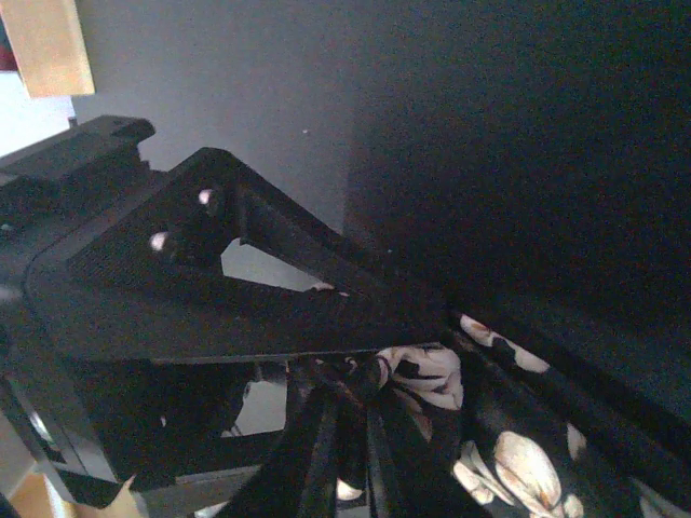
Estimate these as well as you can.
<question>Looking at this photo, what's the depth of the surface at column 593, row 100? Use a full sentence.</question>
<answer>The z-distance from the camera to the surface at column 593, row 100 is 6.7cm.</answer>
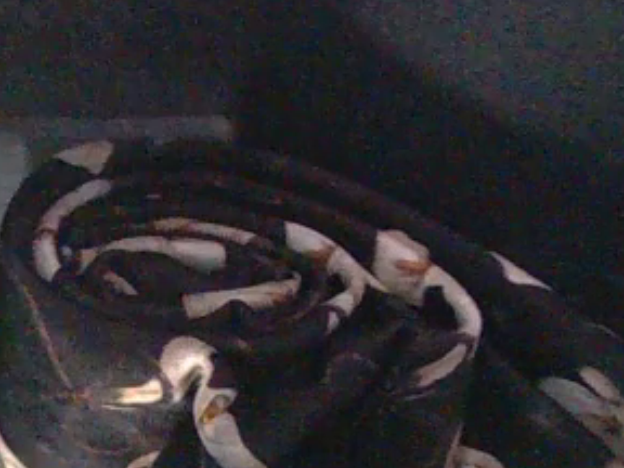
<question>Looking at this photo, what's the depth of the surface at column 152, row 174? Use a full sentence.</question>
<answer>The z-distance from the camera to the surface at column 152, row 174 is 10.8cm.</answer>
